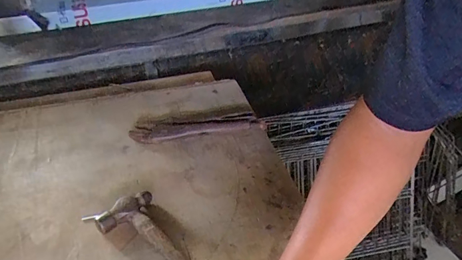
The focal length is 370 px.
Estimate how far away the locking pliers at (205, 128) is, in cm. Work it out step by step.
Edge pixels: (130, 136), (264, 122)
Physical span parallel to the image plane ≈ 23.7 cm
Span in the image = sqrt((264 - 130)^2 + (136 - 122)^2) = 135 px
Depth = focal length * physical span / span in the image = 370 * 23.7 / 135 = 65.0 cm
